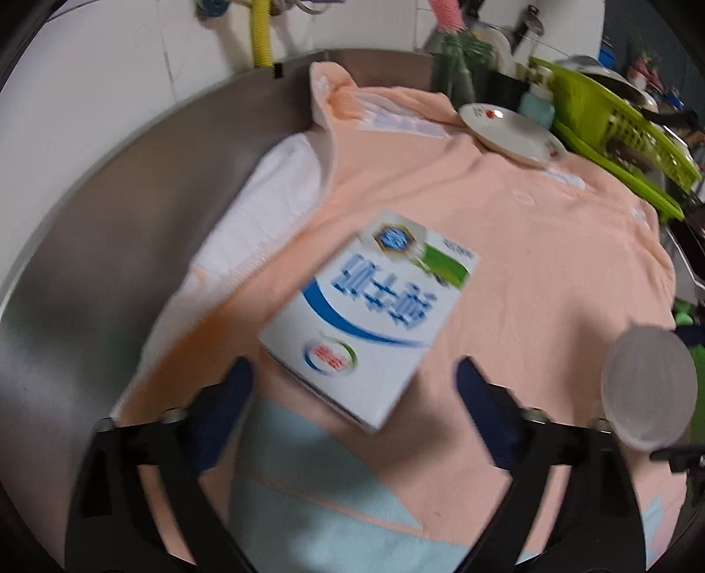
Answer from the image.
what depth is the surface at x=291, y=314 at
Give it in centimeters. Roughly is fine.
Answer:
11 cm.
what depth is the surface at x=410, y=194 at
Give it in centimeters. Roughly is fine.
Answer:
23 cm.
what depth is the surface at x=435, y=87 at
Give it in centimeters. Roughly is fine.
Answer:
33 cm.
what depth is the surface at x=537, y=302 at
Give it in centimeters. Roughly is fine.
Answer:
17 cm.
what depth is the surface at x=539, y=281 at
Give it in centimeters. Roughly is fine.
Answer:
18 cm.
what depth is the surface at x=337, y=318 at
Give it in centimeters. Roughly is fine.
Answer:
11 cm.
